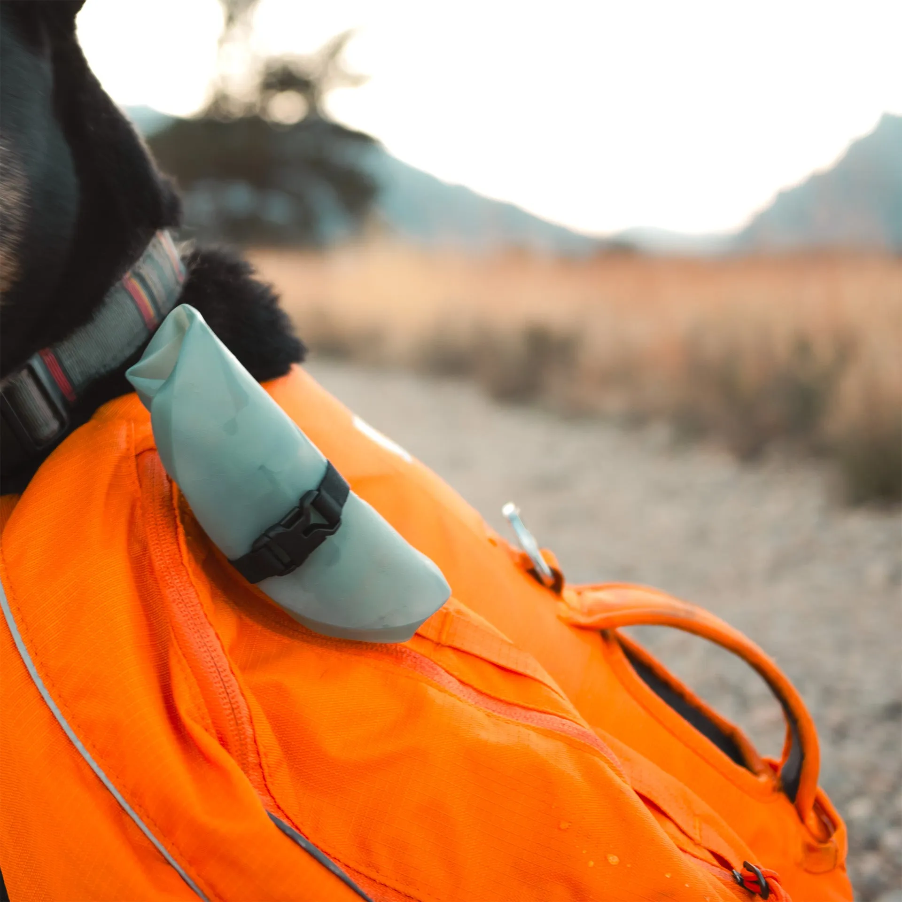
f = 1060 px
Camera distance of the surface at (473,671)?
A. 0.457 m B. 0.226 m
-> A
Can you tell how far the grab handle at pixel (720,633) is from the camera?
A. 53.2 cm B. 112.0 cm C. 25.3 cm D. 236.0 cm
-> A
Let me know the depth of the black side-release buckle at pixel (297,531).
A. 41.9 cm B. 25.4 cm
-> A
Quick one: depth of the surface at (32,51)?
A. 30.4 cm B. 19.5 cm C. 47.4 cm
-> C
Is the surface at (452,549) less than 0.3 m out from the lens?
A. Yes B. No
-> B
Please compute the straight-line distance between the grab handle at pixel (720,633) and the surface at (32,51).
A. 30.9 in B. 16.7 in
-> B
